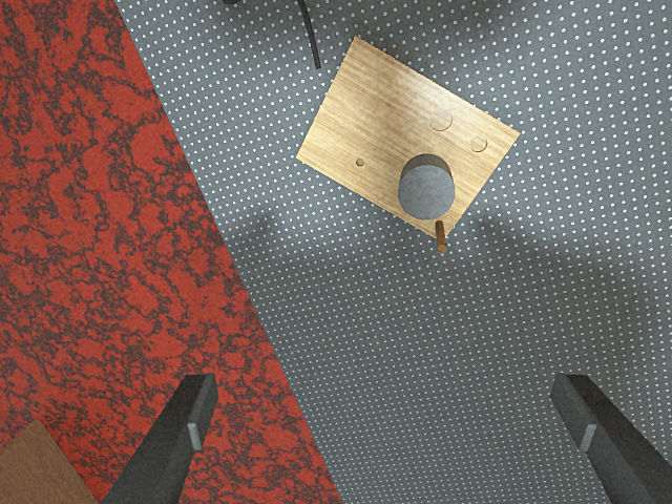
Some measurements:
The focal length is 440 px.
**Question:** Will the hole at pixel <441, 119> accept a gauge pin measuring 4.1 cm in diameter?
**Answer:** Nope.

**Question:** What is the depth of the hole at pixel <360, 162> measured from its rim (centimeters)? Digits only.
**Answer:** 0.8

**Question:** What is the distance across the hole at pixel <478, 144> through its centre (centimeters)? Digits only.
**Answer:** 1.6

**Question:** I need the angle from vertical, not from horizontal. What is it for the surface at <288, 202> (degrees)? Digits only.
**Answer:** 90

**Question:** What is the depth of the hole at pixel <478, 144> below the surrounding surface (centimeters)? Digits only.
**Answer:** 0.6

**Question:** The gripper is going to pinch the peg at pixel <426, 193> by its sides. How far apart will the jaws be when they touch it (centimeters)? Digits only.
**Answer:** 5.0

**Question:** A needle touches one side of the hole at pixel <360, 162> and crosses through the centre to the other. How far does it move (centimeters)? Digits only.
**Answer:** 0.8

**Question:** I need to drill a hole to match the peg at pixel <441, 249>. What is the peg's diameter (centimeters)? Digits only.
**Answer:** 0.9

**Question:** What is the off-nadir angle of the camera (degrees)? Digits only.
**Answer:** 25

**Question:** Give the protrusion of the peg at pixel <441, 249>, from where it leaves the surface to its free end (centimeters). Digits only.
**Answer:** 6.7

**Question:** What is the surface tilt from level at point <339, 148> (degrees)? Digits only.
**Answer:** 0

